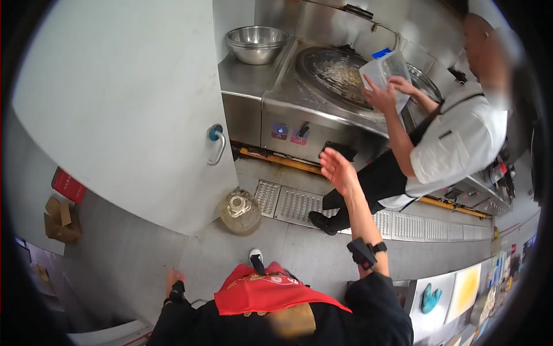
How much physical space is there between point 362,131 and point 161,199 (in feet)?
3.62

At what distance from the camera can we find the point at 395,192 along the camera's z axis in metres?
0.73

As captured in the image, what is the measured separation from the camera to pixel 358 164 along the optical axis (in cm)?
110.9

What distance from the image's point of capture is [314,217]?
1.43 meters

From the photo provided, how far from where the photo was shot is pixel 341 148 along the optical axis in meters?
1.10

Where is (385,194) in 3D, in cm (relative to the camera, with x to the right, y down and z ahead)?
(55.7, 15.7, 76.5)

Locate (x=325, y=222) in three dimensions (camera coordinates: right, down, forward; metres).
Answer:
(0.417, 0.495, 1.383)

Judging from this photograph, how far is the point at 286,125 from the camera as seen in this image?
1.05 meters

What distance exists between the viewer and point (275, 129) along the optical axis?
3.659ft

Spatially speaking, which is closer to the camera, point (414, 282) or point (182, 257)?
point (414, 282)

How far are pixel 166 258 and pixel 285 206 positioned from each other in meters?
1.22

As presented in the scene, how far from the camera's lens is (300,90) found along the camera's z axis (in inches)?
41.55

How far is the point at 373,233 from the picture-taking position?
0.34 m

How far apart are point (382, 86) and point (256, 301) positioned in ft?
2.36

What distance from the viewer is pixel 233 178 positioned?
1.03 metres

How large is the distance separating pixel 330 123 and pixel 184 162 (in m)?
0.78

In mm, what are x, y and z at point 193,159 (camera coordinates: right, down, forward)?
(-316, -14, 632)

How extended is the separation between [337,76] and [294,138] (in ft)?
1.84

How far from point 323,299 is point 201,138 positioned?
1.894 ft
